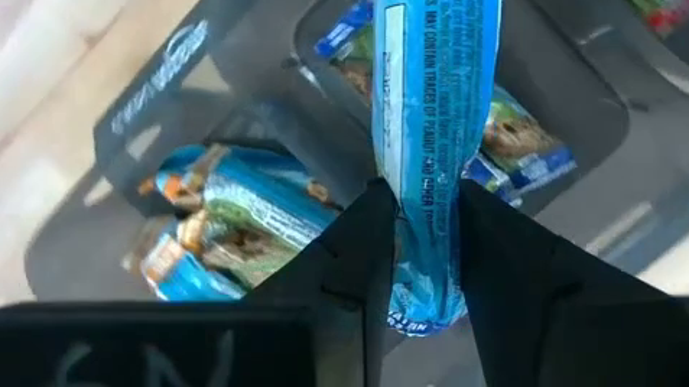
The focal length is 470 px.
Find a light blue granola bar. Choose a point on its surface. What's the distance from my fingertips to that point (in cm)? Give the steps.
Where the fingertips would meet: pixel (433, 204), depth ≈ 10.9 cm
Light blue granola bar: pixel (431, 55), depth ≈ 9.4 cm
Forward = object depth - fingertip depth = 9.4 - 10.9 = -1.5 cm
Right of the fingertips ≈ -0.2 cm
Down from the fingertips ≈ -3.2 cm
Distance = sqrt(forward^2 + right^2 + down^2) = sqrt((-1.5)^2 + (-0.2)^2 + (-3.2)^2) = 3.5 cm
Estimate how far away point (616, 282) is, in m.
0.063
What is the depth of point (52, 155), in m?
0.301
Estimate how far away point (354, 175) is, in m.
0.270
